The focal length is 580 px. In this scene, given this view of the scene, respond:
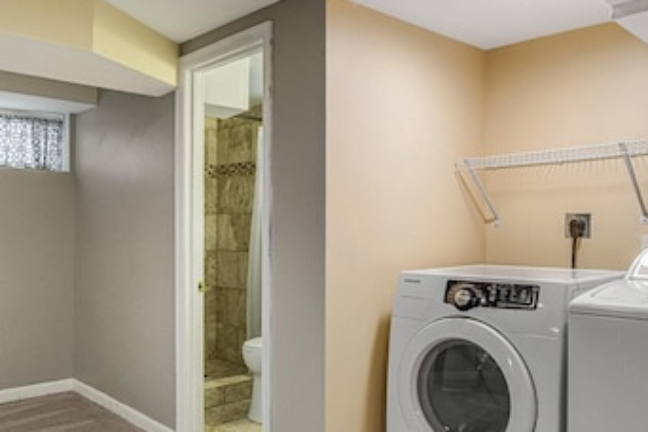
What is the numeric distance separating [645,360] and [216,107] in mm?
2635

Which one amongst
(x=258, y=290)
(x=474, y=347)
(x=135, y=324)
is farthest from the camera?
(x=258, y=290)

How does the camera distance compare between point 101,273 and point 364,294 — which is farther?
point 101,273

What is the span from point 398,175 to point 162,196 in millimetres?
1295

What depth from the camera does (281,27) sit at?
2371 millimetres

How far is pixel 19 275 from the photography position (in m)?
3.62

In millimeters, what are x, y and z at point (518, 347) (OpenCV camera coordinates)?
(629, 434, 1935)

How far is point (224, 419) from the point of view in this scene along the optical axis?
341cm

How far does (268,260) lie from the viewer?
2427mm

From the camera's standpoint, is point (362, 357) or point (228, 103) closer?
point (362, 357)

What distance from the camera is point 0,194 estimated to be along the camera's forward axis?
355cm

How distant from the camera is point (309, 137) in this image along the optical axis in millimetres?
2253

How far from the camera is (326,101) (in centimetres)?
220

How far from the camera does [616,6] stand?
1892mm

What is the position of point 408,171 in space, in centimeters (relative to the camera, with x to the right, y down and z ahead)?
(35, -19, 253)

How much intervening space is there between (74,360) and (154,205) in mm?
1500

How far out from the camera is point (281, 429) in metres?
2.35

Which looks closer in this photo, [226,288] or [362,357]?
[362,357]

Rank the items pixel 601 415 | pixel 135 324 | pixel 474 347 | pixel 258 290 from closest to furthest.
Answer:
pixel 601 415 < pixel 474 347 < pixel 135 324 < pixel 258 290

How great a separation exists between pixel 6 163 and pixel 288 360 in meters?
2.55

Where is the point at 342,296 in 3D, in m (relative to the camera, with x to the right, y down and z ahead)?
(0.06, 0.31, 2.24)

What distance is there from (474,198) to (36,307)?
284cm

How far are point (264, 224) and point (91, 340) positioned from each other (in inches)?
74.0
